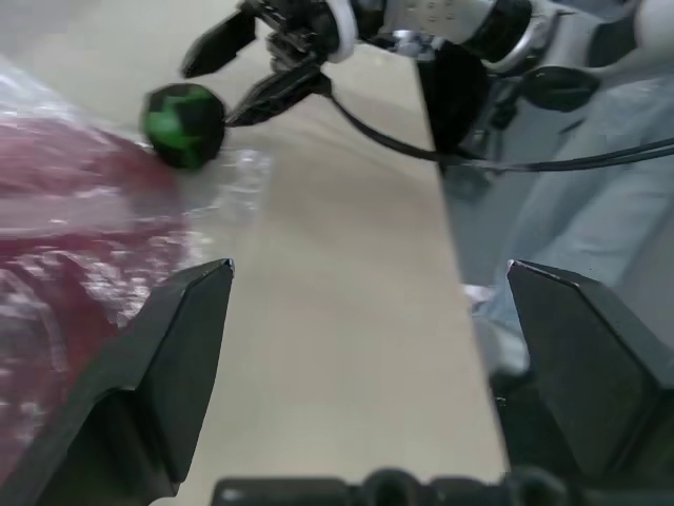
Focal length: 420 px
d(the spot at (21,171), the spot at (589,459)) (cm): 30
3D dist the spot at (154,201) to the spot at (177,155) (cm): 4
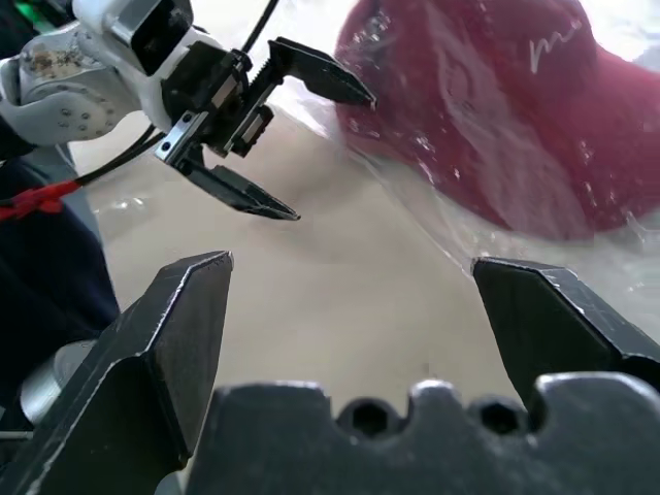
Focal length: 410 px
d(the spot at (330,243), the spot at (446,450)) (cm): 20
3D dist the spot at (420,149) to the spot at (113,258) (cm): 22
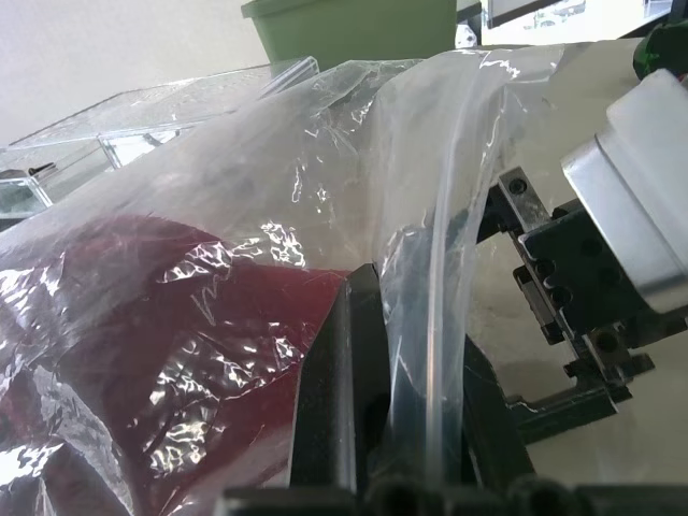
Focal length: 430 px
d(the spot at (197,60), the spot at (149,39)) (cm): 6
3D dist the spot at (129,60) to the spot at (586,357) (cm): 62
